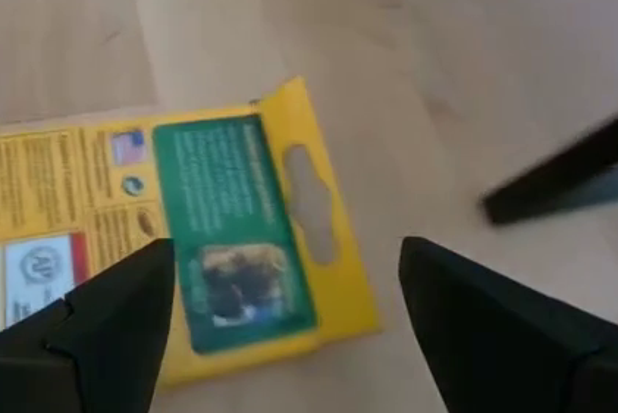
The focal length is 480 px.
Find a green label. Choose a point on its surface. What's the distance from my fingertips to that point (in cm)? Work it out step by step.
Where the fingertips would meet: at (287, 259), depth ≈ 10.9 cm
Green label: at (242, 281), depth ≈ 12.6 cm
Forward = object depth - fingertip depth = 12.6 - 10.9 = 1.7 cm
Right of the fingertips ≈ -1.0 cm
Down from the fingertips ≈ 0.9 cm
Total distance = √(forward² + right² + down²) = √(1.7² + (-1.0)² + 0.9²) = 2.2 cm
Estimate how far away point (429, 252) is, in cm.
9.6
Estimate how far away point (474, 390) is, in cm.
7.9
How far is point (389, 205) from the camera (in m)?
0.154
